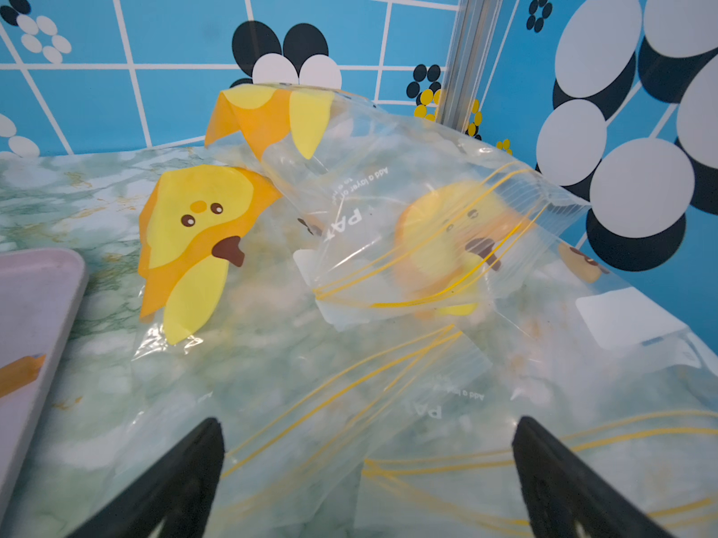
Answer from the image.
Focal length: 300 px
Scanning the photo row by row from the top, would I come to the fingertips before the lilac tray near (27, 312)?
no
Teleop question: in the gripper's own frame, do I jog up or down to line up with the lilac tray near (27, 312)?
down
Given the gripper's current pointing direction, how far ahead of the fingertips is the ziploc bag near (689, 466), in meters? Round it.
0.04
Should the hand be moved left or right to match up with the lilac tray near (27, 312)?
left
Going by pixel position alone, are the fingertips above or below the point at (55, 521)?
above
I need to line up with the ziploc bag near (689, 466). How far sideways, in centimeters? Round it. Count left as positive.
-18
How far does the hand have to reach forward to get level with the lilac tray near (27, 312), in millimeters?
90
